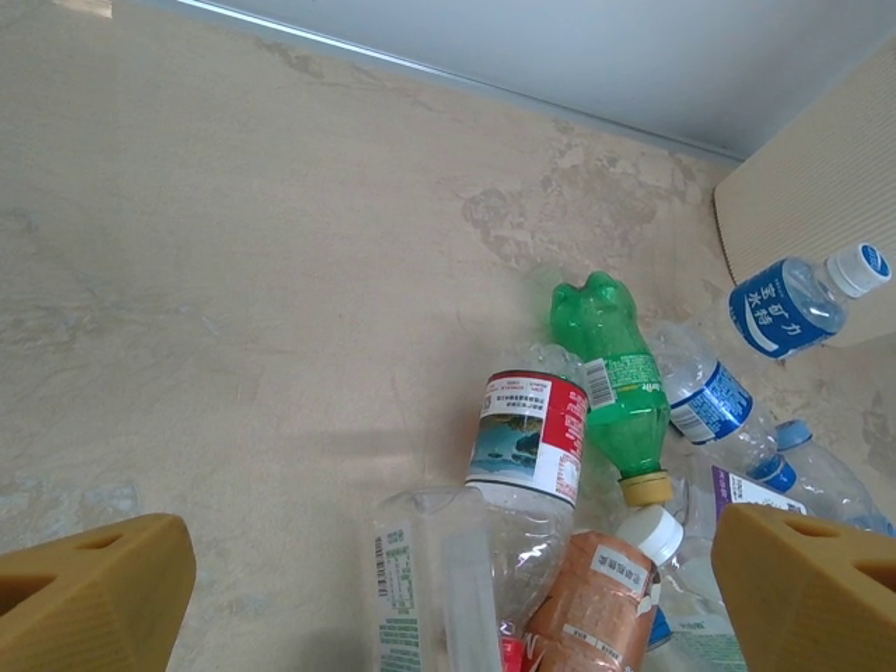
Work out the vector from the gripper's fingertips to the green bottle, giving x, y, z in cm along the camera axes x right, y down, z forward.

(10.3, -4.6, 28.3)

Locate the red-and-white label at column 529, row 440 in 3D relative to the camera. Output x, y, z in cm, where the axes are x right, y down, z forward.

(4.7, 5.7, 29.0)

